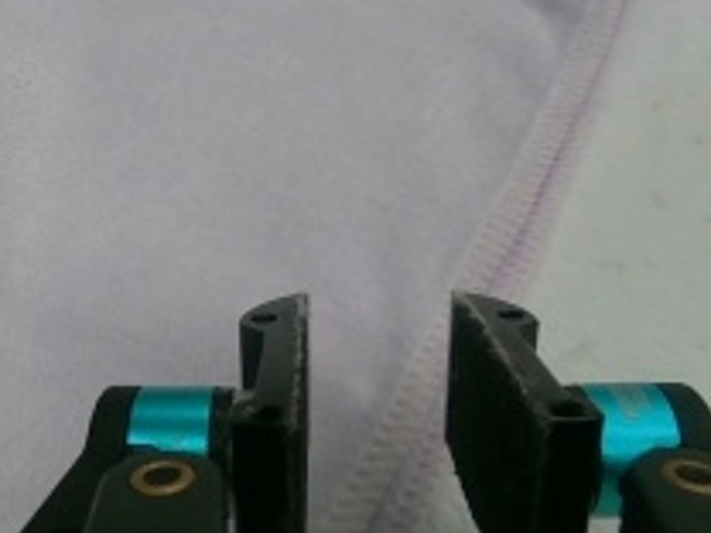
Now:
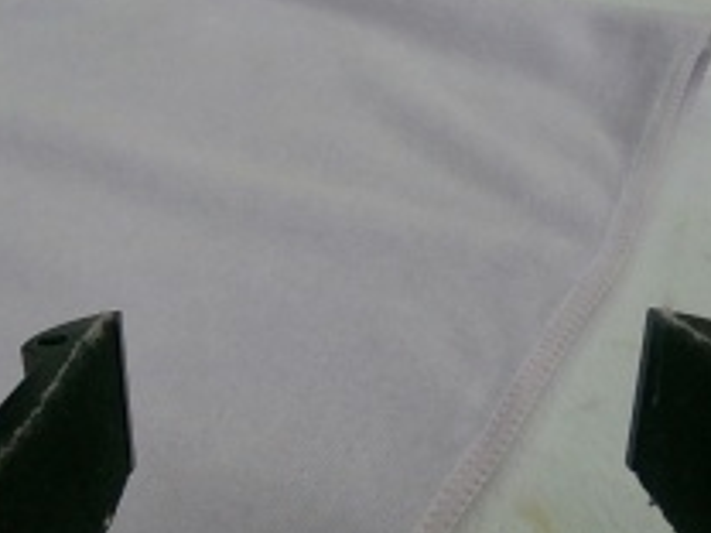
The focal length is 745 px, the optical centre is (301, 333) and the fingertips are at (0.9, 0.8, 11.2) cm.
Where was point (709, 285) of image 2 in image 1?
[701, 175]
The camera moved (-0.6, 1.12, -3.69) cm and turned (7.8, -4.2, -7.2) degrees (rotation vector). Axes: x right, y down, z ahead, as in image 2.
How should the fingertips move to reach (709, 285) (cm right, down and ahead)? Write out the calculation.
Same point in image 1: (701, 175)
Lens distortion: small
Corrected for the turn = (701, 175) rotated by (-7.8, 4.2, 7.2) degrees = (779, 330)
Disparity in x = 779 - 709 = 70 px
Pixels from centre = 779 - 301 = 478 px
Depth = (focal length * move right - pixels from centre * move ahead) / disparity = (745 * (-0.6) - 478 * (-3.69)) / 70 = (-447 - (-1763.82)) / 70 = 1316.82 / 70 = 18.8 cm
Right of the camera = (x - centre x) * depth / focal length = (709 - 301) * 18.8 / 745 = 10.3 cm
Down from the camera = (y - centre y) * depth / focal length = (285 - 333) * 18.8 / 745 = -1.2 cm
Offset = (right, down, depth) - fingertips = (10.3, -1.2, 18.8) - (0.9, 0.8, 11.2) = (9.4, -2.0, 7.6) cm
Would closing now pinch that exact spot? no
